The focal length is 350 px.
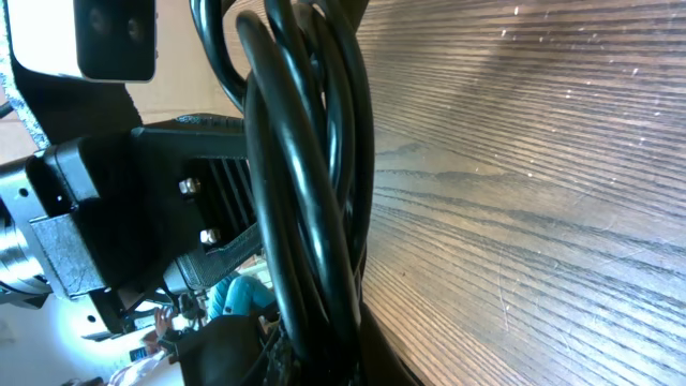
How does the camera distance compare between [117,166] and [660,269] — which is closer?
[117,166]

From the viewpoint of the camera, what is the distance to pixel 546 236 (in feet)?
0.579

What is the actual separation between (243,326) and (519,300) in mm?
242

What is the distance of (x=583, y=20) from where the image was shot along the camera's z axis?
0.144 metres

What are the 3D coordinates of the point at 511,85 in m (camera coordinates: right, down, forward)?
(0.088, -0.054, 0.176)

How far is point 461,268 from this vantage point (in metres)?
0.232

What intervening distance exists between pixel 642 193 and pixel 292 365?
0.505ft

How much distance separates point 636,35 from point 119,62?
0.198m

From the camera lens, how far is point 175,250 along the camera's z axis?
0.130 metres

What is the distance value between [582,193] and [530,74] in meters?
0.061

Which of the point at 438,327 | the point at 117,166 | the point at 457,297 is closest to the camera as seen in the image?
the point at 117,166

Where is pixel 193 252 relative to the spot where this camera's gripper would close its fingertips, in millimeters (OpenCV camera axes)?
(-55, -12, 36)

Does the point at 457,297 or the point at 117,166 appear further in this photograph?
the point at 457,297

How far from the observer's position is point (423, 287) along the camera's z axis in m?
0.269

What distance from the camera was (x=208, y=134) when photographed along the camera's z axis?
123mm

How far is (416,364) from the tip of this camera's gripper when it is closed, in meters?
0.242

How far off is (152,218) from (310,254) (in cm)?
8.2

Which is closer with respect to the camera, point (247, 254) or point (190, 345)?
point (247, 254)

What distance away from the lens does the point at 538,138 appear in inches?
6.69

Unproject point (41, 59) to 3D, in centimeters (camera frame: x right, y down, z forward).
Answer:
(-10.5, -4.6, 12.1)

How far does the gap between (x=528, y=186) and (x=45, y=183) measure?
7.95 inches

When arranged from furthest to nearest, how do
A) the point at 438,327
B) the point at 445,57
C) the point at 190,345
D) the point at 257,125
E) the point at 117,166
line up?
the point at 190,345, the point at 438,327, the point at 445,57, the point at 117,166, the point at 257,125

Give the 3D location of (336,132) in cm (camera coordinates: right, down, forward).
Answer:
(-0.1, -1.4, 8.6)

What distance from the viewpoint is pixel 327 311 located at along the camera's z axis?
7.3 centimetres

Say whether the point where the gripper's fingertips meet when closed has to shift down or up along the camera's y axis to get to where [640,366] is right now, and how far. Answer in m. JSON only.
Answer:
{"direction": "down", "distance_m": 0.042}

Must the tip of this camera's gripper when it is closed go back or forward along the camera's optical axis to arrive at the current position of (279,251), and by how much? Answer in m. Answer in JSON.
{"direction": "back", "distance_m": 0.025}

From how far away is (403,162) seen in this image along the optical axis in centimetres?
26.0
